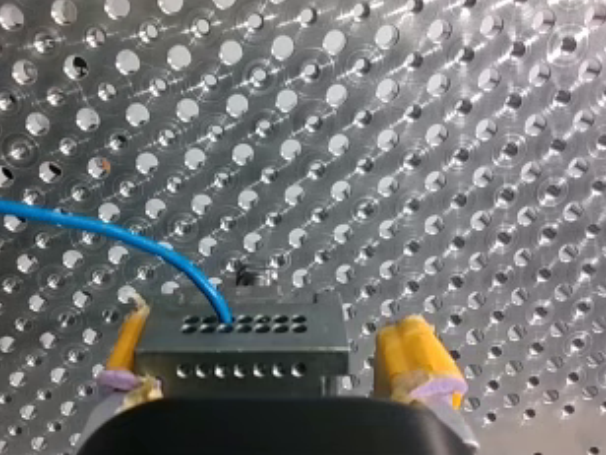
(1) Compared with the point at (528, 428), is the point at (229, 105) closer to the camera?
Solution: Yes
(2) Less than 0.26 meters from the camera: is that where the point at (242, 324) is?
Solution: Yes
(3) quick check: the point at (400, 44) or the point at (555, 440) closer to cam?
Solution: point at (400, 44)
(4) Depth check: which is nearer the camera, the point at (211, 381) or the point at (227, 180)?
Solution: point at (211, 381)
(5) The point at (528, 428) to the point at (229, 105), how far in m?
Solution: 0.223
